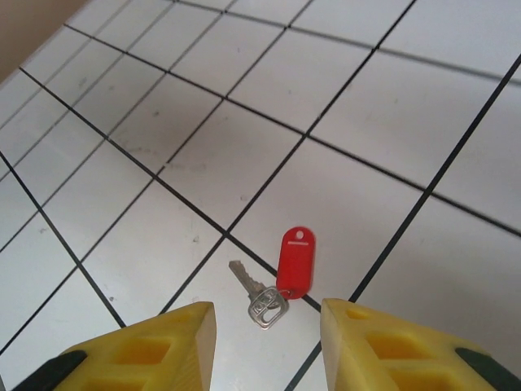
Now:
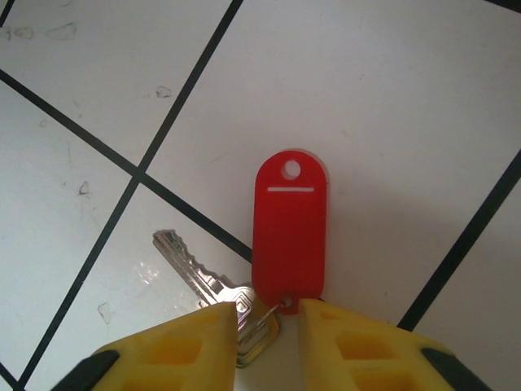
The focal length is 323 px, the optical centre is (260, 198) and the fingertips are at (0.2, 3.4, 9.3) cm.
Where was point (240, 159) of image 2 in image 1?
[276, 229]
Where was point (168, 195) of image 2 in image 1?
[239, 244]
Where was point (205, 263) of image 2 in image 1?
[253, 277]
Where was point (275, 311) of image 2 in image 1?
[285, 298]
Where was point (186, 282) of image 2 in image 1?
[243, 285]
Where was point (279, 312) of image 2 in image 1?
[287, 298]
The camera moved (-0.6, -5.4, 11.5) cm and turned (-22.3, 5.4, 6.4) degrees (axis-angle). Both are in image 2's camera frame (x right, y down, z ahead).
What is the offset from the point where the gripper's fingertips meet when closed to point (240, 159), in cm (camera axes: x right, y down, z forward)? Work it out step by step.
In image 1: (276, 229)
Lens distortion: small
Corrected for the turn = (276, 229) rotated by (22.3, -5.4, -6.4) degrees = (241, 100)
Shift in y = 100 − 159 = -59 px
Pixels from centre = 100 − 198 = -98 px
Depth = (focal length × move down − pixels from centre × move ahead) ÷ shift = (323 × (-5.4) − (-98) × 11.5) ÷ (-59) = (-1744.2 − (-1127)) ÷ (-59) = -617.2 ÷ (-59) = 10.5 cm
Right of the camera = (x − centre x) × depth ÷ focal length = (240 − 260) × 10.5 ÷ 323 = -0.7 cm
Down from the camera = (y − centre y) × depth ÷ focal length = (159 − 198) × 10.5 ÷ 323 = -1.3 cm
Offset = (right, down, depth) − fingertips = (-0.7, -1.3, 10.5) − (0.2, 3.4, 9.3) = (-0.9, -4.7, 1.2) cm
Would closing now pinch that exact spot? no
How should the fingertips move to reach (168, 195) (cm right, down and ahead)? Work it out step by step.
In image 1: (239, 244)
Lens distortion: small
Corrected for the turn = (239, 244) rotated by (22.3, -5.4, -6.4) degrees = (205, 120)
Shift in y = 120 − 195 = -75 px
Pixels from centre = 120 − 198 = -78 px
Depth = (focal length × move down − pixels from centre × move ahead) ÷ shift = (323 × (-5.4) − (-78) × 11.5) ÷ (-75) = (-1744.2 − (-897)) ÷ (-75) = -847.2 ÷ (-75) = 11.3 cm
Right of the camera = (x − centre x) × depth ÷ focal length = (168 − 260) × 11.3 ÷ 323 = -3.2 cm
Down from the camera = (y − centre y) × depth ÷ focal length = (195 − 198) × 11.3 ÷ 323 = -0.1 cm
Offset = (right, down, depth) − fingertips = (-3.2, -0.1, 11.3) − (0.2, 3.4, 9.3) = (-3.4, -3.5, 2.0) cm
Would closing now pinch that exact spot? no
